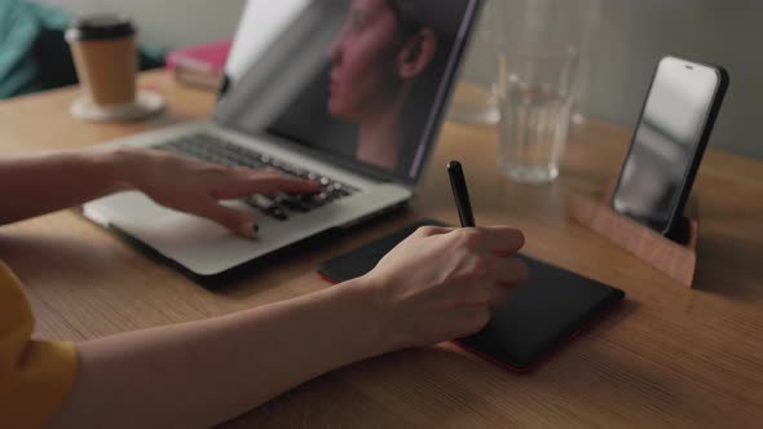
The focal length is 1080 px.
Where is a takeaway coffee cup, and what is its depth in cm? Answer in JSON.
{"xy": [107, 70], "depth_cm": 128.4}
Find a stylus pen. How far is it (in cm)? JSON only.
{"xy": [461, 194], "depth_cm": 83.6}
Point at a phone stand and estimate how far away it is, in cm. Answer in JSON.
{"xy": [643, 235], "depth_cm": 91.3}
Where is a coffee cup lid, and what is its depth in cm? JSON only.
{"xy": [100, 27], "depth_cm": 125.6}
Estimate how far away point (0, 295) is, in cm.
71.5
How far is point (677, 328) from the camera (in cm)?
83.0
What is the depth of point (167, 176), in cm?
97.9
